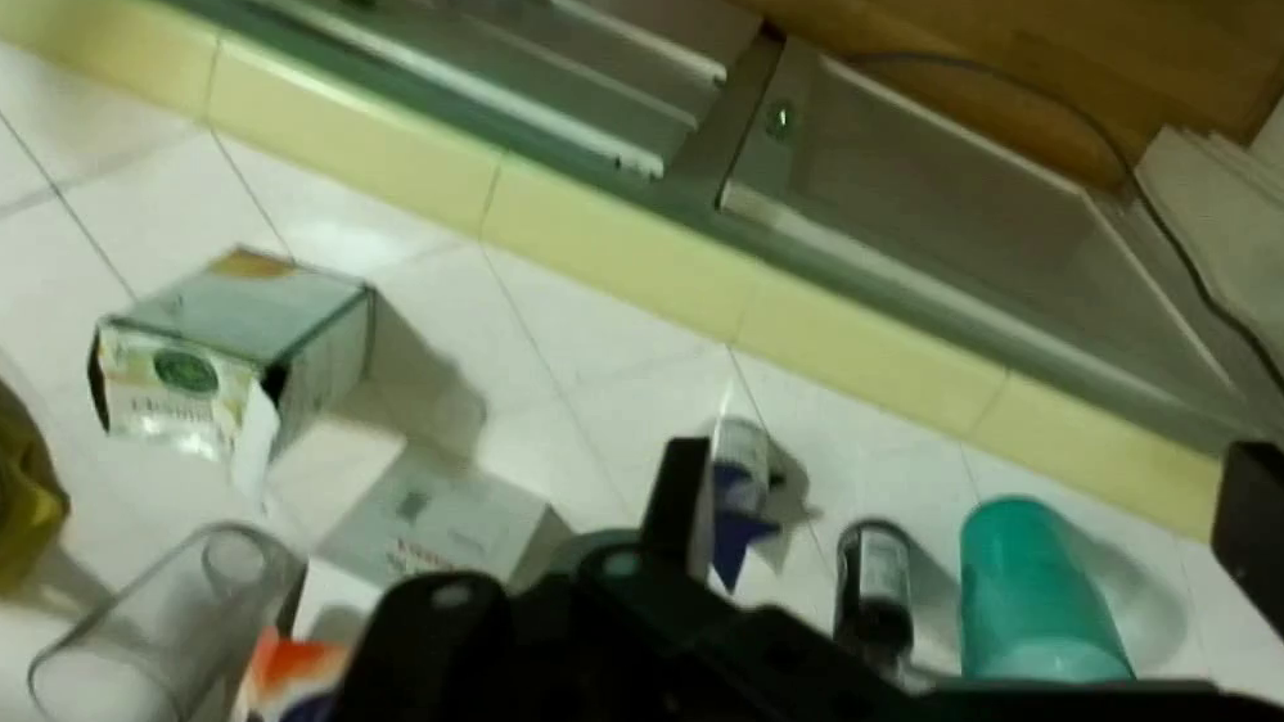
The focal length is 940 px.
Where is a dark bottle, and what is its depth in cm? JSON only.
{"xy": [875, 550], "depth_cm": 76.4}
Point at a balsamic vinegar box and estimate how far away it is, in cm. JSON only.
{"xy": [230, 353], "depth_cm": 55.1}
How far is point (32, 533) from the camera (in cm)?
81.6
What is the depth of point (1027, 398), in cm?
70.8
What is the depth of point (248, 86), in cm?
63.0
